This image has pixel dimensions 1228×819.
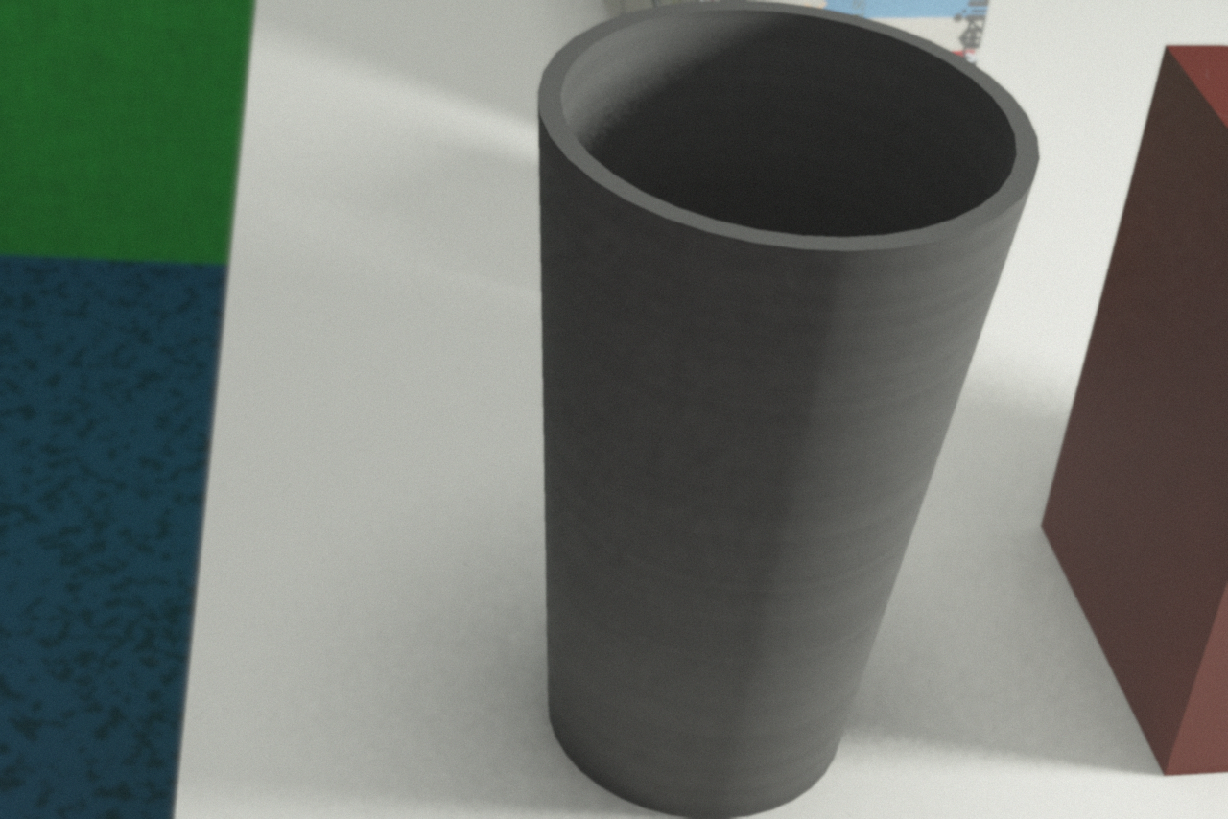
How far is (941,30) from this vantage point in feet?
1.625

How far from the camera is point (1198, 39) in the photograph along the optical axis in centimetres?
58.0

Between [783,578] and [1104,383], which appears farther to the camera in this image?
[1104,383]

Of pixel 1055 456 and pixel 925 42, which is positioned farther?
pixel 1055 456

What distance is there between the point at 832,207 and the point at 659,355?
0.058 m

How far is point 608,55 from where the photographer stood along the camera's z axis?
32.2 centimetres

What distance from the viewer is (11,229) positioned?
1176 millimetres

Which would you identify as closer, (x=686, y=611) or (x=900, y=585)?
(x=686, y=611)

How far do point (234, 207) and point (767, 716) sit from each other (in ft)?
2.879

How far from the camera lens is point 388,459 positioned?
414 mm

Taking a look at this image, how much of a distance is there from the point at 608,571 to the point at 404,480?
0.091 metres

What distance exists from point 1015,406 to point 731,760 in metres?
0.129

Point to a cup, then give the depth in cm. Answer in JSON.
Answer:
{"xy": [748, 373], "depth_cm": 29.4}

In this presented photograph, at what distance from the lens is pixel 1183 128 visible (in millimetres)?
356

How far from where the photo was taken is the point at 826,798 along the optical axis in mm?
357

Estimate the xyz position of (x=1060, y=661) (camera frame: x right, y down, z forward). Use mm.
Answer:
(73, 41, 388)

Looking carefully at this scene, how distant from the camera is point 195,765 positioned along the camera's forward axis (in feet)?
1.148

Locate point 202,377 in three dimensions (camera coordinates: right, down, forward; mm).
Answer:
(-193, -15, 1117)
